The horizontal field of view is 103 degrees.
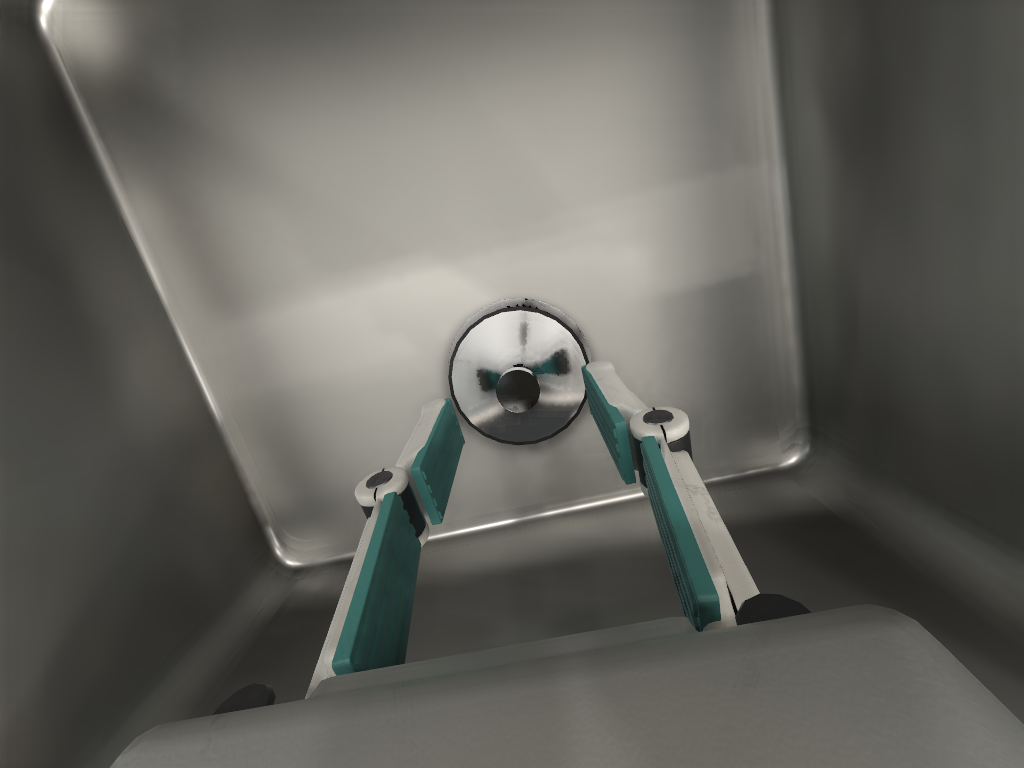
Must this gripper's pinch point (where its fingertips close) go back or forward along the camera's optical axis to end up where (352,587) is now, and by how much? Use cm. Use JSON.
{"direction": "back", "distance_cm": 8.0}

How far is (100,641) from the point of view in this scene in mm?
175

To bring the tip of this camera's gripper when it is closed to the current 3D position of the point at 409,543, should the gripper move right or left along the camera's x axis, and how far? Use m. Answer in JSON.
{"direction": "left", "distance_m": 0.035}

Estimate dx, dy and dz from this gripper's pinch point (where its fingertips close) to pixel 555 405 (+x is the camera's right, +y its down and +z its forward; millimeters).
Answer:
(20, -4, 58)

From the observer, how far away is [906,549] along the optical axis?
175 mm

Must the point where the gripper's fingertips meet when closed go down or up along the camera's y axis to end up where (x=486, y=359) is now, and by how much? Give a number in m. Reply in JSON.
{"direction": "up", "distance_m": 0.030}

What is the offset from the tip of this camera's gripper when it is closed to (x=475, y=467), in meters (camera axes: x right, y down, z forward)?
(-0.028, 0.038, 0.092)

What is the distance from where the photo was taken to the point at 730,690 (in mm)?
40

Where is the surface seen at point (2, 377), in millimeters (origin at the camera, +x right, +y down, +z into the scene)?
(-206, -3, 164)

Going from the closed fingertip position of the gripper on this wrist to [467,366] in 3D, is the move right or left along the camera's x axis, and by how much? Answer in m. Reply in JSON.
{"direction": "left", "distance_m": 0.029}

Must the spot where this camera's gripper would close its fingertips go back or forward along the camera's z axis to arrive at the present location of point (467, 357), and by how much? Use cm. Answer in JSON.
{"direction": "forward", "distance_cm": 5.3}

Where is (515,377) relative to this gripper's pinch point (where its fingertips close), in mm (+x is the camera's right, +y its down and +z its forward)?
(-2, -20, 28)

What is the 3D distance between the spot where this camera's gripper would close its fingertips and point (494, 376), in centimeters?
5.9

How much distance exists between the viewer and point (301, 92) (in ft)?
0.70

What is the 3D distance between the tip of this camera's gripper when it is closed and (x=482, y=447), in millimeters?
94

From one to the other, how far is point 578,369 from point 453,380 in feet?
0.23

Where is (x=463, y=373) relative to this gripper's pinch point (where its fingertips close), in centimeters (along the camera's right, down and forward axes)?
(-3.1, -2.2, 5.6)

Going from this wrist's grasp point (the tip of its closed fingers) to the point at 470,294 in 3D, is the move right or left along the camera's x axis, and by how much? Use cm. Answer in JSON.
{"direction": "left", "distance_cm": 2.8}

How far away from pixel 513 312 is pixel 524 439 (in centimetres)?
7.3

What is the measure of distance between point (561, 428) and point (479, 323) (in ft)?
0.25
